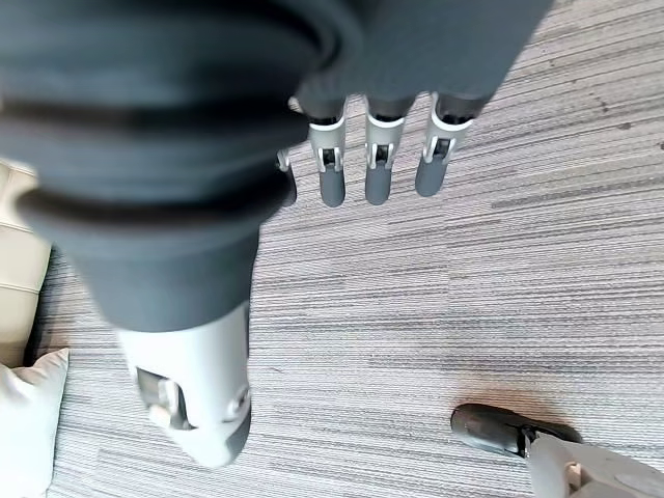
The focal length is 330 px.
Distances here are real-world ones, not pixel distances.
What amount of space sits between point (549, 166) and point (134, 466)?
114.0 centimetres

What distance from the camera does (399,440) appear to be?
59.3 centimetres

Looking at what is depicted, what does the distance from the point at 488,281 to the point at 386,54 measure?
1.972 ft

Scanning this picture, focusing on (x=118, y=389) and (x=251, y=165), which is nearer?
(x=251, y=165)

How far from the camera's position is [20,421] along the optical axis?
0.873m

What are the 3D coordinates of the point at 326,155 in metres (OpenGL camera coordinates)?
(0.005, 0.053, -0.157)

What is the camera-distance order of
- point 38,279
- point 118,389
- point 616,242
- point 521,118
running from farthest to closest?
1. point 38,279
2. point 118,389
3. point 521,118
4. point 616,242

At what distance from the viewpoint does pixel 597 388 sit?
1.616ft

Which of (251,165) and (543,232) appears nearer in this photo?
(251,165)

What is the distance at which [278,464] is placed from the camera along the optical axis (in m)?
0.678

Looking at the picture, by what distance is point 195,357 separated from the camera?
0.066 metres

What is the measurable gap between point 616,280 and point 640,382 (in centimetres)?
15.1

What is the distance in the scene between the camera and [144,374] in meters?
0.066

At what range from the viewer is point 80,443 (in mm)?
939

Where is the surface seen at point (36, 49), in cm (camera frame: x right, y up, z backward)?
(-3.5, 2.7, -4.0)

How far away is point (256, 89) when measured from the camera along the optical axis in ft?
0.167

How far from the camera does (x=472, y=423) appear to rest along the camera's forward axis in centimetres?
52.6

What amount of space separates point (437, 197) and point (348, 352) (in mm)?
359

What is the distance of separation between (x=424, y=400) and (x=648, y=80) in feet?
2.189

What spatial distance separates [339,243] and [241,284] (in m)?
0.666

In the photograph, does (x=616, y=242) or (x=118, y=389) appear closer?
(x=616, y=242)

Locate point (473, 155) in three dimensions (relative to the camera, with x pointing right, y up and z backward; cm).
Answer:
(30.6, 21.5, -63.8)

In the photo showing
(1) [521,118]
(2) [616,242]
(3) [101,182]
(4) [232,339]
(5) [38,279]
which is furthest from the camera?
(5) [38,279]
